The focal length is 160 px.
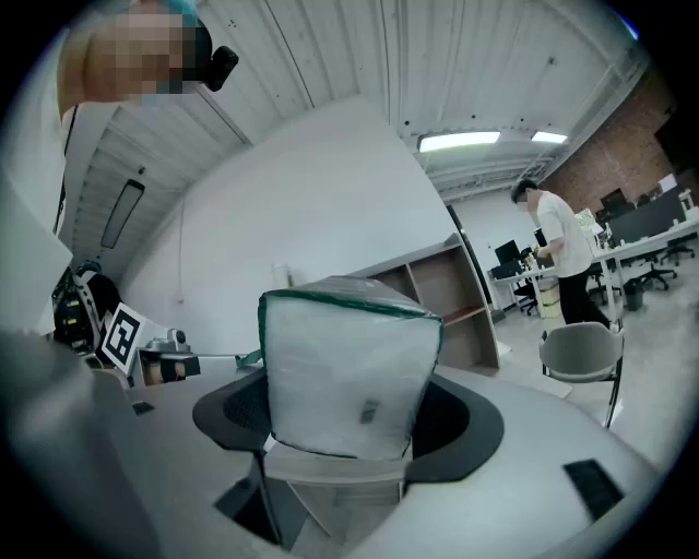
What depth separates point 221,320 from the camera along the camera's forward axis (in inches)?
33.84

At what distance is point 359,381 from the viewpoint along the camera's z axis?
6.1 centimetres

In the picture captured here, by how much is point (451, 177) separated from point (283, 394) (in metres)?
3.43

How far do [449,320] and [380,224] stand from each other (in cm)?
54.0

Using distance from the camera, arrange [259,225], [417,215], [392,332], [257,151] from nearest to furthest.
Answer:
[392,332] < [417,215] < [259,225] < [257,151]

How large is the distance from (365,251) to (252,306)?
2.229ft

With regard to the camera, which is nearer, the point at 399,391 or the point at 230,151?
the point at 399,391

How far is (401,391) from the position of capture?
0.06m

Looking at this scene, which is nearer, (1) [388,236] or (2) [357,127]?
(1) [388,236]

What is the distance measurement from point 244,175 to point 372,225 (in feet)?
3.52

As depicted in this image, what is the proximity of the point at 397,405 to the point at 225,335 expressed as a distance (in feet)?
3.75

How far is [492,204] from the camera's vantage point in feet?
10.39

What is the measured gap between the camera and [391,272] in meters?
0.72

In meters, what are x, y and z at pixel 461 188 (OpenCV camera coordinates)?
(2.337, -1.893, 2.813)

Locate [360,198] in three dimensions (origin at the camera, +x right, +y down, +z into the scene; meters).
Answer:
(0.060, -0.431, 0.829)

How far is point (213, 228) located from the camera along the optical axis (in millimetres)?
975

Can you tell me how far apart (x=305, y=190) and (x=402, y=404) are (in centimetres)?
104.7

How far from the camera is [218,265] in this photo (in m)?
0.92

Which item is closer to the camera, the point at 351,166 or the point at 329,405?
the point at 329,405

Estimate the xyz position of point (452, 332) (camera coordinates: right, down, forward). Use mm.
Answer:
(467, 245, 659)

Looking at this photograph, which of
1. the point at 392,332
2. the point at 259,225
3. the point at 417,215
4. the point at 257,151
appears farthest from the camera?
the point at 257,151

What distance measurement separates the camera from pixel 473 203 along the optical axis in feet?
10.65

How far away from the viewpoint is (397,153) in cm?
84.0
